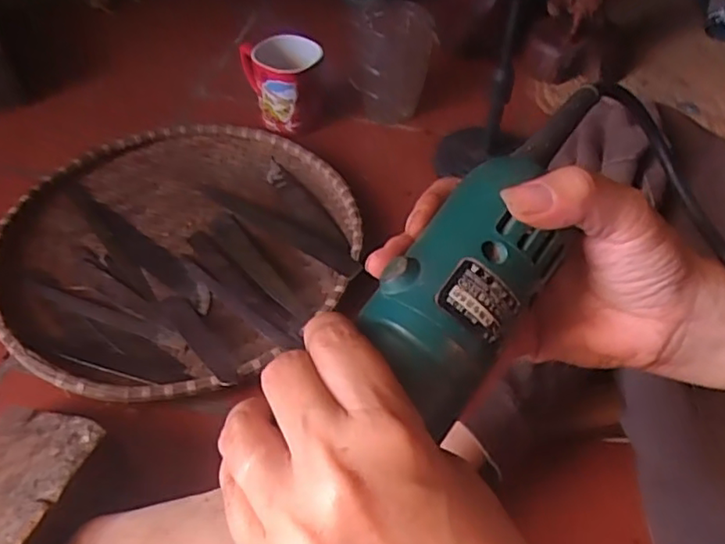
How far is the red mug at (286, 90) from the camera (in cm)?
72.2
